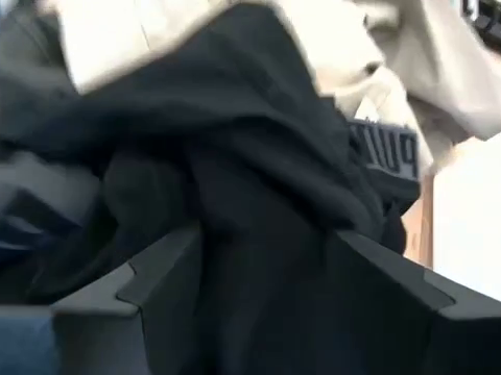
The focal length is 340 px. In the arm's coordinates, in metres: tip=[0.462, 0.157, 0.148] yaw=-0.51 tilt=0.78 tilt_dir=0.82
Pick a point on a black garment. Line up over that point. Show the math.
Black garment: at (243, 156)
Going straight down, the gripper lands at: (265, 246)
Offset right in the image ≈ -0.009 m
Offset up in the image ≈ 0.028 m
Image right, in the arm's axes = (cos(yaw), sin(yaw)) = (cos(-0.51), sin(-0.51)) = (0.873, -0.488)
Image up, in the arm's axes = (-sin(yaw), cos(yaw)) = (0.488, 0.873)
Move = offset right · image right + offset up · image up = -0.009 · (0.873, -0.488) + 0.028 · (0.488, 0.873) = (0.006, 0.029) m
Goal = tip + move = (0.462, 0.157) + (0.006, 0.029) = (0.468, 0.186) m
Distance to move = √(0.006² + 0.029²) = 0.030 m
Lined up to begin with (within 0.02 m)? 0.030 ≥ 0.02, so no
